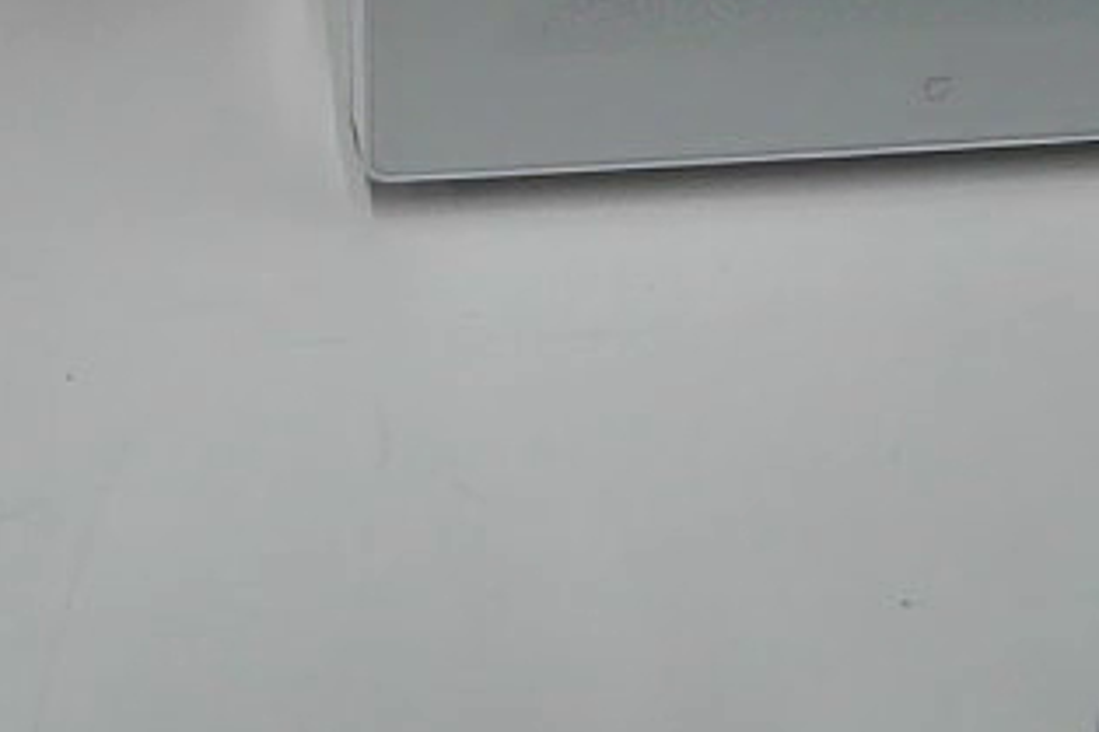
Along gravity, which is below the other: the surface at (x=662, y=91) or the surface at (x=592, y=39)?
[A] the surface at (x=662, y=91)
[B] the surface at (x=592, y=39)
[A]
